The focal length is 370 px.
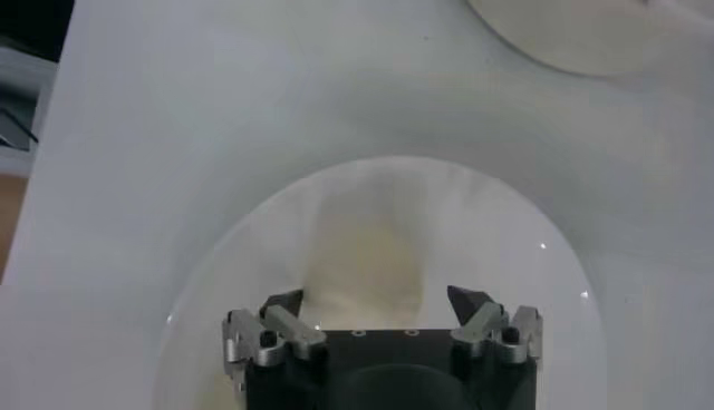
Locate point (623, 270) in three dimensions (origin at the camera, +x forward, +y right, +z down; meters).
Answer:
(0.308, 0.223, 0.049)

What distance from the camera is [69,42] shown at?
0.217m

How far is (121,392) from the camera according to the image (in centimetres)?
22.4

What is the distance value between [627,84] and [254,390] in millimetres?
362

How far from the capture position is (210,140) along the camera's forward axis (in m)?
0.236

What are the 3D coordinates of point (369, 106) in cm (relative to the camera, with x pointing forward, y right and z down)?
(25.9, 0.7, -7.4)

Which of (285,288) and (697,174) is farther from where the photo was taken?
(697,174)

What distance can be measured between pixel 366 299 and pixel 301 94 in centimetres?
14.7

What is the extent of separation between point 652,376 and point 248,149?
1.252 ft

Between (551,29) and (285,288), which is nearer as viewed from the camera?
(285,288)

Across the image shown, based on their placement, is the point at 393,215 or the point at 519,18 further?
the point at 519,18

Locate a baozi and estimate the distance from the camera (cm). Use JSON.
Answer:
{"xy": [368, 262], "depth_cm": 25.3}

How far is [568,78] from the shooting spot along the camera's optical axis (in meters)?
0.295

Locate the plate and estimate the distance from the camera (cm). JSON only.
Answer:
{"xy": [537, 290], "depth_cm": 27.3}

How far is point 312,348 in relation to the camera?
0.480ft

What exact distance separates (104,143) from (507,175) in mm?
276

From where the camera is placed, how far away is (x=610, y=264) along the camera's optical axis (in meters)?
0.305

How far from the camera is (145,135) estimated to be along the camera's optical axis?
0.744 ft

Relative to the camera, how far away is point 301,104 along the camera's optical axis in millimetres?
249
